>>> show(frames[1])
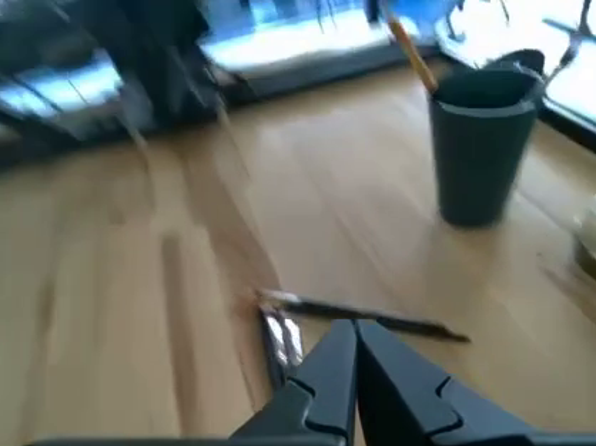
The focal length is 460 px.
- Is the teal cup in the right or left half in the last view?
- Right
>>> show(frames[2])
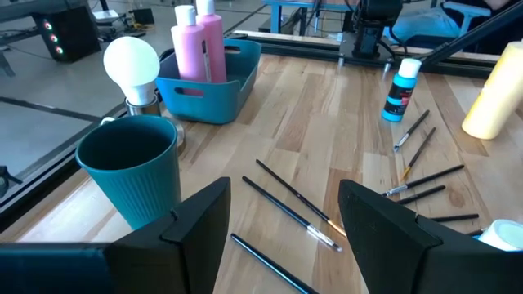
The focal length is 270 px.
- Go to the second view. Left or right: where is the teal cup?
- Left
